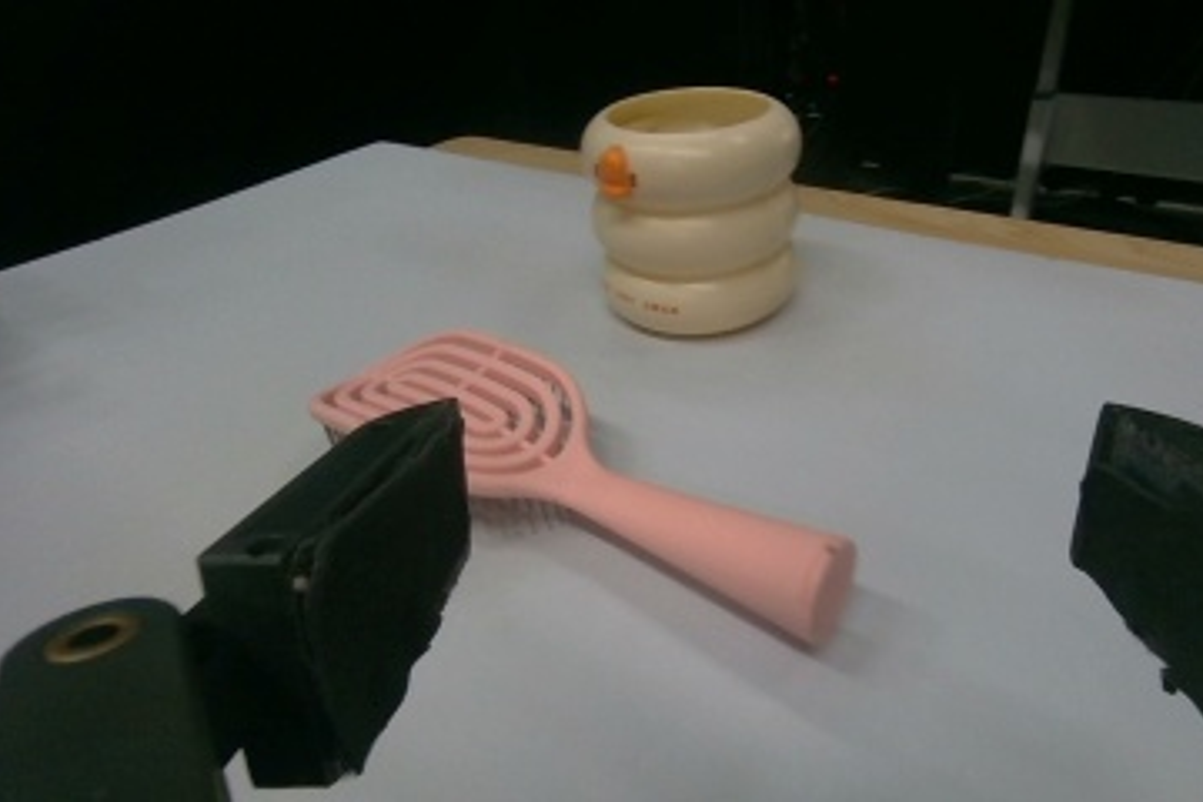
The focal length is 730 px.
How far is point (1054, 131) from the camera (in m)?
1.56
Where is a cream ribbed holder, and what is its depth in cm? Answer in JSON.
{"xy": [690, 152], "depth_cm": 30.6}
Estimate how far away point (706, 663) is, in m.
0.21
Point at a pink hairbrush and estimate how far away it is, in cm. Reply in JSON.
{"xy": [780, 566], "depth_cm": 20.0}
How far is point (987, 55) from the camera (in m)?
1.57
